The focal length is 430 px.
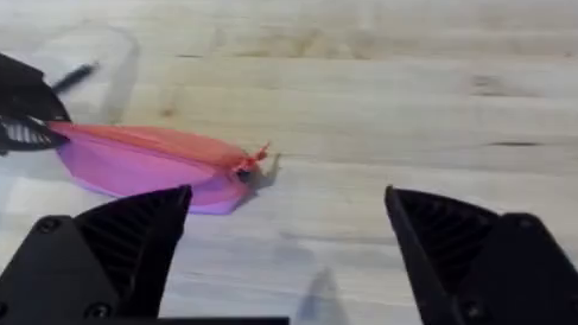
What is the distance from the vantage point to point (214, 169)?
1.450 ft

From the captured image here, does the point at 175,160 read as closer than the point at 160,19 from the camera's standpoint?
Yes

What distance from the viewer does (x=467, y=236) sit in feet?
0.457

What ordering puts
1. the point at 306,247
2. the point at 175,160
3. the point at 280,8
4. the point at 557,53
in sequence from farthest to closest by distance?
the point at 280,8 → the point at 557,53 → the point at 306,247 → the point at 175,160

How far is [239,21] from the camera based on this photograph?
580mm

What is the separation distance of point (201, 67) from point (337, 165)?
224 mm

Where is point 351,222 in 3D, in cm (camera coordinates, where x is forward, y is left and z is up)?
(46.7, -6.7, -6.4)

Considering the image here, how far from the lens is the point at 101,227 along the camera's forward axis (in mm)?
147

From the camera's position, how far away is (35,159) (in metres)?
0.549

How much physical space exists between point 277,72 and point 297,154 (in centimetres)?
11.5

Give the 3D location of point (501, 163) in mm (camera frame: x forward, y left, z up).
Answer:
(467, -227, -1)

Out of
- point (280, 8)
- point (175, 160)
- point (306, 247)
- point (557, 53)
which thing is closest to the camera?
point (175, 160)

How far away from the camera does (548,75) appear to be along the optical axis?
494mm

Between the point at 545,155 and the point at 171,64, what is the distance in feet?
1.500

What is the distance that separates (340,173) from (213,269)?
17.5 centimetres

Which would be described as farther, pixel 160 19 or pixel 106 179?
pixel 160 19

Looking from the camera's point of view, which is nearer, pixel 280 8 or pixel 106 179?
pixel 106 179

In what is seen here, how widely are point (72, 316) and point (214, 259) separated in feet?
1.235

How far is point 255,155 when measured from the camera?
50.3cm

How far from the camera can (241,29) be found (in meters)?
0.575

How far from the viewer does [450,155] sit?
1.566ft

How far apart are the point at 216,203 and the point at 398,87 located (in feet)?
0.826

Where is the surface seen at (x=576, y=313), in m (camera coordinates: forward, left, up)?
(0.106, -0.069, -0.036)
